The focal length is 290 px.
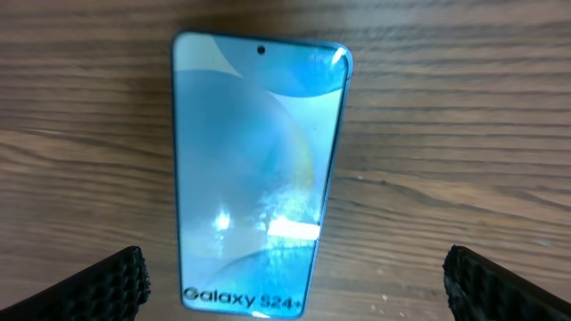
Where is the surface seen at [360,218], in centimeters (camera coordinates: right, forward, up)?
(4.1, 16.1, -3.2)

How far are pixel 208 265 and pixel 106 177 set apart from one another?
7.2 centimetres

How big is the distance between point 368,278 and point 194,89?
5.77 inches

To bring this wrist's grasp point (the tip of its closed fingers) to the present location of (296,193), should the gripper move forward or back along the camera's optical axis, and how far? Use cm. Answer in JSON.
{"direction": "forward", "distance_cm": 4.6}

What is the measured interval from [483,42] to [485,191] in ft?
0.251

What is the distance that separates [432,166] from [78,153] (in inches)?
7.15

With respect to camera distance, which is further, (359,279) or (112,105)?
(359,279)

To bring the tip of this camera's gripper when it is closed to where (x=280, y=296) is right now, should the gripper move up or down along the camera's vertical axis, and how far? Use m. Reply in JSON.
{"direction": "down", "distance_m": 0.046}

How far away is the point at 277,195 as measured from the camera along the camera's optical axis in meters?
0.142

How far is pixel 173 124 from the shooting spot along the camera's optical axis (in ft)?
0.439

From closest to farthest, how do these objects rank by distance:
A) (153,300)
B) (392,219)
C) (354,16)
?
(354,16), (392,219), (153,300)

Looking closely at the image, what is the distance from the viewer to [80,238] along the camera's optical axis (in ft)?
0.551

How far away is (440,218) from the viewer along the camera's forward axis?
160 millimetres

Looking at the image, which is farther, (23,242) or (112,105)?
(23,242)

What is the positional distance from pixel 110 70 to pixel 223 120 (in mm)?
58

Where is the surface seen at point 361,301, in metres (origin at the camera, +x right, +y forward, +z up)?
(0.048, 0.185, -0.090)

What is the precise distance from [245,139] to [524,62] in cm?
13.0

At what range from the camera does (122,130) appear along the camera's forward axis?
0.142 m

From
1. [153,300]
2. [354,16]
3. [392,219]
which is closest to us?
[354,16]

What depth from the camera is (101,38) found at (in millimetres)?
127

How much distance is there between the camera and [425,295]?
0.599 ft

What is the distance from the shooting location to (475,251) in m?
0.169

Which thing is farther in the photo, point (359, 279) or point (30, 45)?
point (359, 279)

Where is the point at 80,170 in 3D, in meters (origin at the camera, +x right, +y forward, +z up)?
(-0.108, 0.151, -0.005)

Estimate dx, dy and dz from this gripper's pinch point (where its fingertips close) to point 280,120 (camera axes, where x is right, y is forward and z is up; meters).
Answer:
(-0.002, 0.032, 0.051)

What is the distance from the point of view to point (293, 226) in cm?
14.9

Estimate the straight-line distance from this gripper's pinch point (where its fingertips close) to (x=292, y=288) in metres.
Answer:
0.082
